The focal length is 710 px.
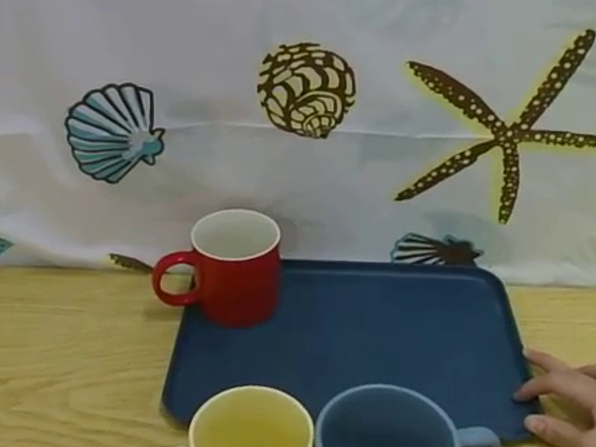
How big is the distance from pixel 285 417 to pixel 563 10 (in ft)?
1.248

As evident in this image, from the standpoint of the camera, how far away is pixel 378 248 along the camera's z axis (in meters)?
0.715

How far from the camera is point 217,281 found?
0.639 m

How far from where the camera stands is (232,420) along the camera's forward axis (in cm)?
46.1

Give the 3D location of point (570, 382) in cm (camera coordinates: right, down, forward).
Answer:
(20.8, 13.5, 55.3)

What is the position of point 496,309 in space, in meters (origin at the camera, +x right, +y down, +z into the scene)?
(0.186, 0.089, 0.675)

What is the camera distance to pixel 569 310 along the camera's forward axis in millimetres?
674

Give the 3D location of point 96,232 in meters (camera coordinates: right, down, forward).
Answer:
(-0.197, 0.010, 0.691)

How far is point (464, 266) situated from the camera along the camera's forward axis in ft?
2.353

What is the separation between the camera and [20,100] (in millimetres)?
593

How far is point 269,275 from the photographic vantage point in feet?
2.126

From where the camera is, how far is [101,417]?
576 millimetres

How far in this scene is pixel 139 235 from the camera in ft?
2.280
